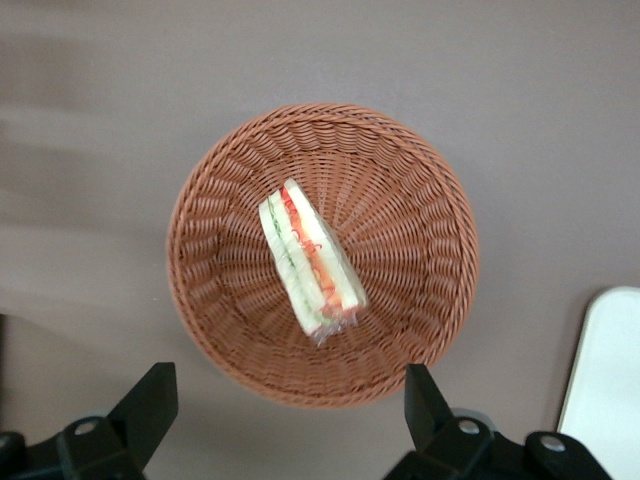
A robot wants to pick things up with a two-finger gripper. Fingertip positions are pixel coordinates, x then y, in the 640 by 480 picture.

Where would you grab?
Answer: [[275, 306], [361, 247]]

